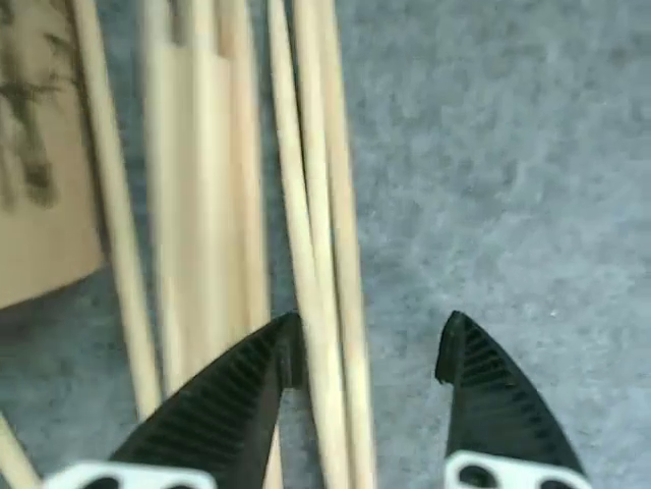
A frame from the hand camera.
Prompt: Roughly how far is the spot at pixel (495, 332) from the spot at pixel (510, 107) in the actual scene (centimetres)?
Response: Roughly 6.5 centimeters in a straight line.

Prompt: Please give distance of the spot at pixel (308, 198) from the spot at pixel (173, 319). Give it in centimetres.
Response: Approximately 4.9 centimeters.

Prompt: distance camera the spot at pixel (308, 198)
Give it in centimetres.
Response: I'd estimate 12.3 centimeters.

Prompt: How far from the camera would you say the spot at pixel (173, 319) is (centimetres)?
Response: It's about 12.3 centimeters away.

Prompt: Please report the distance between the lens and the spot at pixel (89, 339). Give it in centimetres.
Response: Estimated at 12.7 centimeters.

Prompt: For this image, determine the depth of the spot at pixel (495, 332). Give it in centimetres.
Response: 13.3 centimeters from the camera.

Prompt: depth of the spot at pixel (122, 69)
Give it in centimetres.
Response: It's about 12.5 centimeters away.

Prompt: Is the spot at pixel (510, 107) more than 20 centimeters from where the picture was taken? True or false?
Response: False

